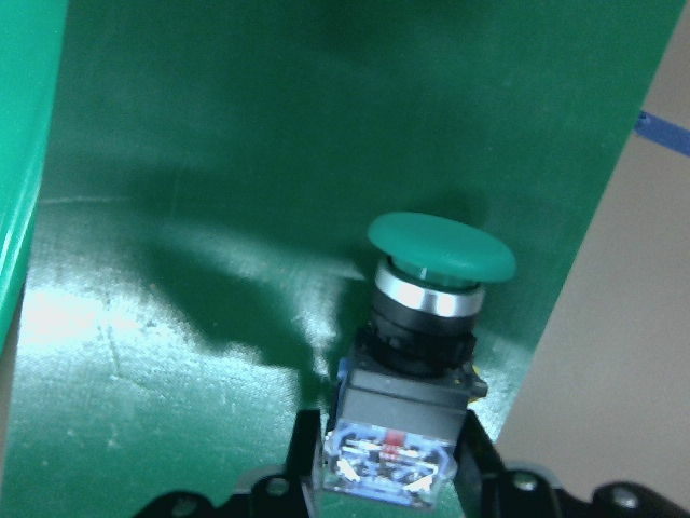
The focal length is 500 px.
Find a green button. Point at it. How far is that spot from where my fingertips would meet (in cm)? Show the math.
Where the fingertips would meet: at (384, 439), depth ~ 16.0 cm
Green button: at (439, 250), depth ~ 12.1 cm
Forward = object depth - fingertip depth = 12.1 - 16.0 = -3.9 cm
Right of the fingertips ~ 1.0 cm
Down from the fingertips ~ -6.0 cm
Straight-line distance = sqrt(forward**2 + right**2 + down**2) = sqrt((-3.9)**2 + 1.0**2 + (-6.0)**2) = 7.2 cm
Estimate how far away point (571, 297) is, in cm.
23.5
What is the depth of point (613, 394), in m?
0.253
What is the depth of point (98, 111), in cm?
12.6
